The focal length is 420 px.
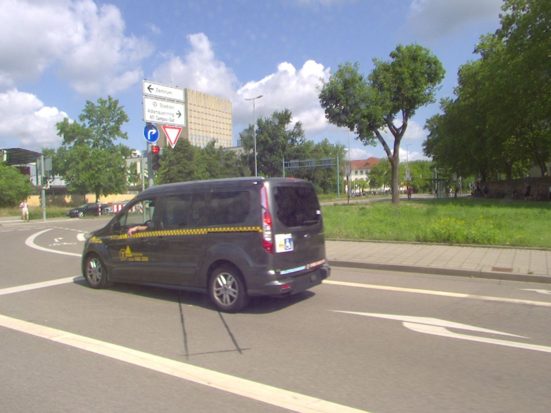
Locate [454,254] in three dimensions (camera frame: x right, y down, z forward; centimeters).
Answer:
(427, 109, 987)

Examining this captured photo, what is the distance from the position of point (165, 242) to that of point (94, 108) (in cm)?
5872

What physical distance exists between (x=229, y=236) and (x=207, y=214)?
0.63m

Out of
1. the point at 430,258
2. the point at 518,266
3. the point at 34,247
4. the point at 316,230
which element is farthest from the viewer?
the point at 34,247

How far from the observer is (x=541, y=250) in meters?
9.75

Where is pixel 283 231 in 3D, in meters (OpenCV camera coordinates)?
(0.10, 0.31, 5.53)

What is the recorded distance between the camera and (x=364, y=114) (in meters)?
26.0

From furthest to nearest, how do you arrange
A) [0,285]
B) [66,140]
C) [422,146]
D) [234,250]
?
[422,146] > [66,140] > [0,285] > [234,250]

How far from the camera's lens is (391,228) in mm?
14069

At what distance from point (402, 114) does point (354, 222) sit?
1368 cm

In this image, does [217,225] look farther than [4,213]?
No

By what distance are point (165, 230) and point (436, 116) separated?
67.7 m

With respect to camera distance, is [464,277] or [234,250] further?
[464,277]

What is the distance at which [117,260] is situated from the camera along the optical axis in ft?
23.0

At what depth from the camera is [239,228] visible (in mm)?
5492

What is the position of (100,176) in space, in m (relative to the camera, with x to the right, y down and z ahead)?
(-22.16, -3.69, 52.80)

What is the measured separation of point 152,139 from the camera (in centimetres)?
1408

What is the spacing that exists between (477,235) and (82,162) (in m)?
52.1

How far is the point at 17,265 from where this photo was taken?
402 inches

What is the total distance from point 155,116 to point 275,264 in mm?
10126

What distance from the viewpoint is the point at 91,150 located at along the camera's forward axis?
57.1 metres

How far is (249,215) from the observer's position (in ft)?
17.8

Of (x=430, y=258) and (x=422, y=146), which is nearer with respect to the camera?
(x=430, y=258)
